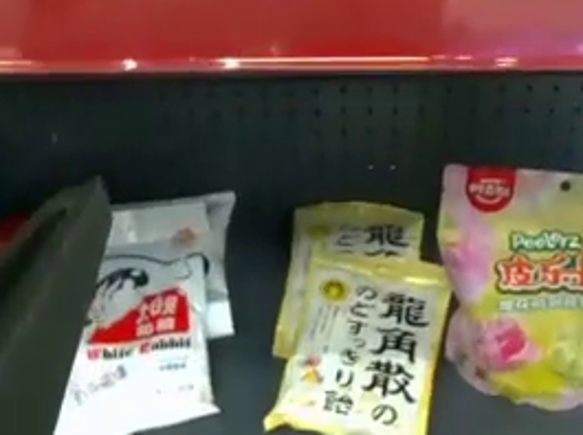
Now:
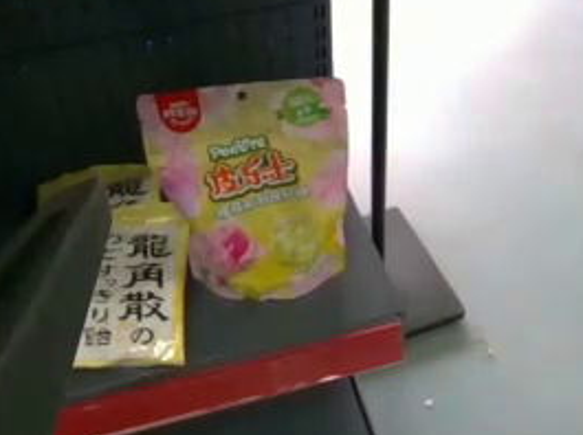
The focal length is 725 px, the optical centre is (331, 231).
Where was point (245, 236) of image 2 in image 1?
[523, 335]
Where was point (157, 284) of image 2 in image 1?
[408, 358]
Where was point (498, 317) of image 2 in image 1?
out of view
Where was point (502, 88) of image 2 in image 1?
out of view
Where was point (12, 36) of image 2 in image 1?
hidden
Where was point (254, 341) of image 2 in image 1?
out of view
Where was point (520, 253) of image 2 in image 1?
out of view
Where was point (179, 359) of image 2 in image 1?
out of view
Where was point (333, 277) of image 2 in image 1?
out of view
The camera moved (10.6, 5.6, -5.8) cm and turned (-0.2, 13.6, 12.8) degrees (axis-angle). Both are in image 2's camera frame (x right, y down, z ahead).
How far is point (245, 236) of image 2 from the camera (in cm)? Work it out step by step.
In image 1: (523, 335)
Lens distortion: small
Without the rotation = (523, 335) rotated by (0.2, -13.6, -12.8) degrees = (365, 304)
Disparity in x = 365 - 245 = 120 px
Pixels from centre = 365 - 331 = 34 px
Depth = (focal length × move right - pixels from centre × move ahead) / disparity = (725 × 10.6 - 34 × (-5.8)) / 120 = (7685 - (-197.2)) / 120 = 7882.2 / 120 = 65.7 cm
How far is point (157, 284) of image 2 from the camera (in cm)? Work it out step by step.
In image 1: (408, 358)
Lens distortion: small
Without the rotation = (408, 358) rotated by (0.2, -13.6, -12.8) degrees = (263, 354)
Disparity in x = 263 - 157 = 106 px
Pixels from centre = 263 - 331 = -68 px
Depth = (focal length × move right - pixels from centre × move ahead) / disparity = (725 × 10.6 - (-68) × (-5.8)) / 106 = (7685 - 394.4) / 106 = 7290.6 / 106 = 68.8 cm
